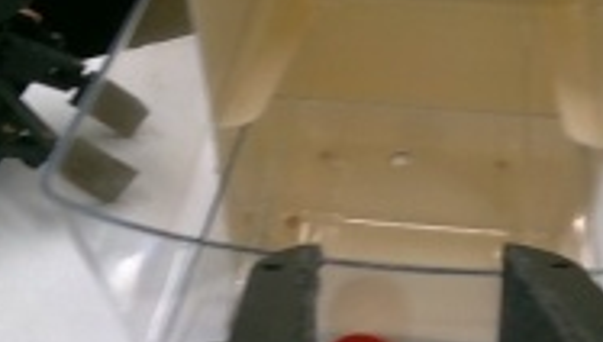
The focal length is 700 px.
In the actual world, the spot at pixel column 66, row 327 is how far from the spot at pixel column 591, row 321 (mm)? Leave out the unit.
261
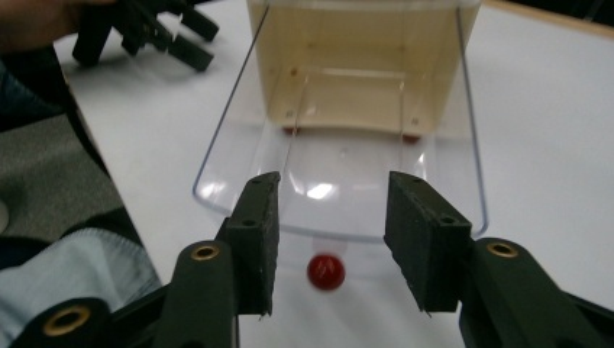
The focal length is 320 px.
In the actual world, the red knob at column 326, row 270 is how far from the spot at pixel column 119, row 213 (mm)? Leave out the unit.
294
